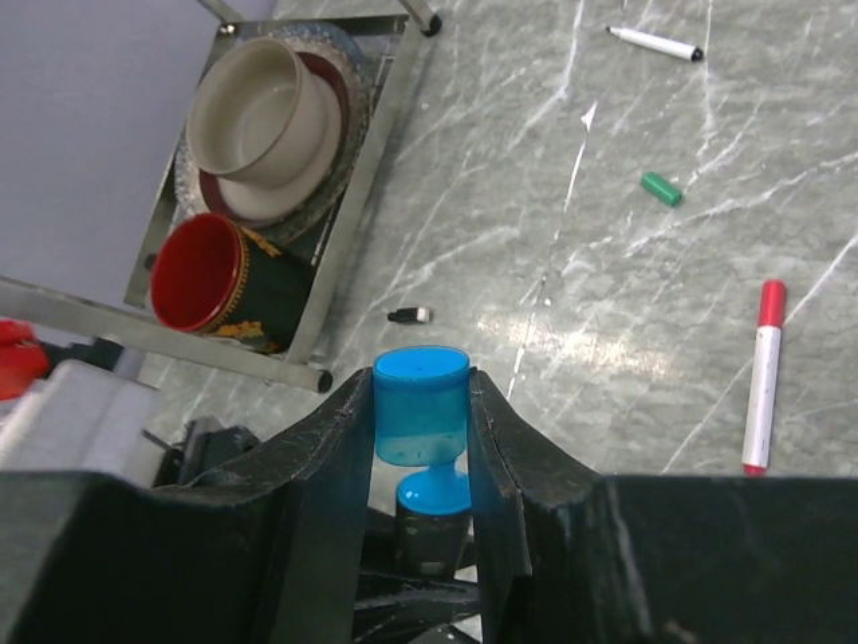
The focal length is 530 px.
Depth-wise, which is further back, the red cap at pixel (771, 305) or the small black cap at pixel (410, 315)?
the small black cap
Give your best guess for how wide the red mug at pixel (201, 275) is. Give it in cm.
9.1 cm
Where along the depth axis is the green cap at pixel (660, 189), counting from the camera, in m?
0.383 m
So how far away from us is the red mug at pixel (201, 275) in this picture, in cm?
47.4 cm
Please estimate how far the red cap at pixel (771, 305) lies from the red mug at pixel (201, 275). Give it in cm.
44.9 cm
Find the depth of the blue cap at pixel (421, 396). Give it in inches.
5.3 in
